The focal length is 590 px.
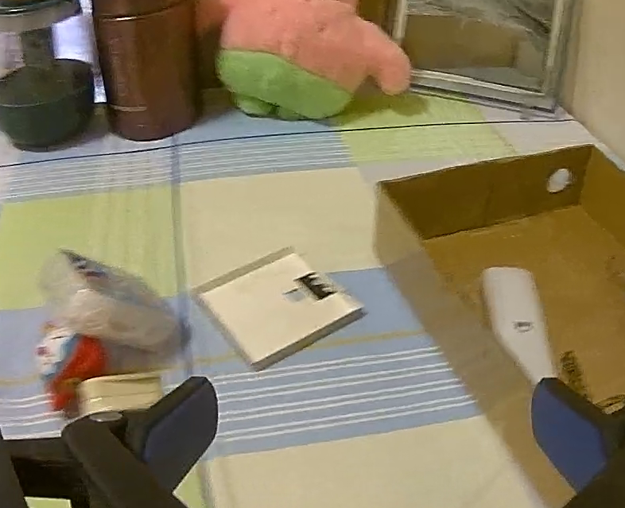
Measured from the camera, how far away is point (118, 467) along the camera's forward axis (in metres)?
0.08

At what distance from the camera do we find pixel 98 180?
540mm

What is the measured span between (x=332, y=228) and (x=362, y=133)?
16.3 cm

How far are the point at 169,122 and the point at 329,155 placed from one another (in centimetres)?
17.3

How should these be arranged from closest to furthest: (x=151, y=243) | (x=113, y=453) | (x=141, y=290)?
1. (x=113, y=453)
2. (x=141, y=290)
3. (x=151, y=243)

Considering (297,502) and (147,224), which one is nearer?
(297,502)

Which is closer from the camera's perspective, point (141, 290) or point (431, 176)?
point (141, 290)

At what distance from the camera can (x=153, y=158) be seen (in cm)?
56.8

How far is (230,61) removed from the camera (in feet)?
1.91

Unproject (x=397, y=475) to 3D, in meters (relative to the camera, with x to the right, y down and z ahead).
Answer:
(0.045, 0.123, 0.311)

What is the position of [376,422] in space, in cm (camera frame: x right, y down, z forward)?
(3.6, 10.0, 33.9)

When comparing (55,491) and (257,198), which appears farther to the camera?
(257,198)

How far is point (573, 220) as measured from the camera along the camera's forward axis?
19.02 inches

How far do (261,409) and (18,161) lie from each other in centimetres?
39.9

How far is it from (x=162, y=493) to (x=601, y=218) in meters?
0.49

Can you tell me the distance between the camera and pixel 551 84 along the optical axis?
24.45 inches

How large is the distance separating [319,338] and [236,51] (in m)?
0.33

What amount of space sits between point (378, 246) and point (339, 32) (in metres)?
0.25

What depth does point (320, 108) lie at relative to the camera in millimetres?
601

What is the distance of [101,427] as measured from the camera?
95mm

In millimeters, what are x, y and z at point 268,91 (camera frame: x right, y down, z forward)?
(-47, -164, 587)

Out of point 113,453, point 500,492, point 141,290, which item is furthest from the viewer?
point 141,290

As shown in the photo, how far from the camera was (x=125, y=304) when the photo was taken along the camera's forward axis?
0.35 meters
